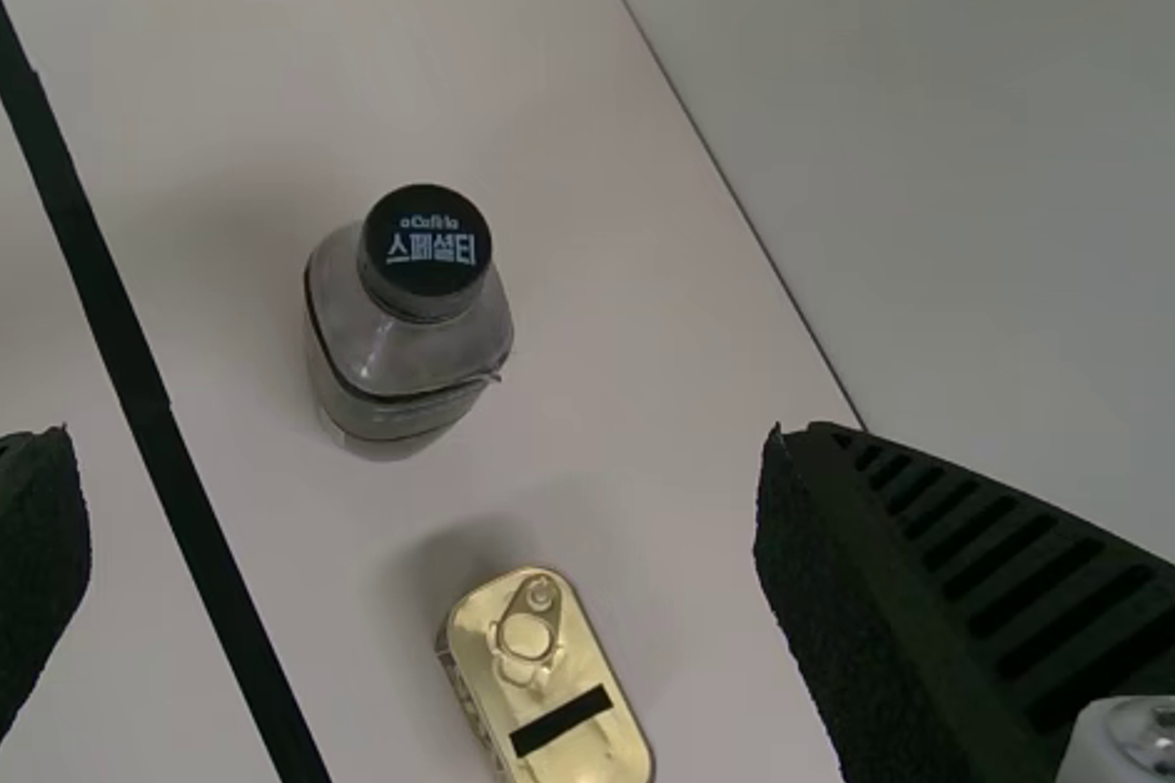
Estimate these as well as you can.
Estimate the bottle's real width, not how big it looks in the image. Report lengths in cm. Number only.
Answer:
7
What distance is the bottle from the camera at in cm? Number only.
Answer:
31
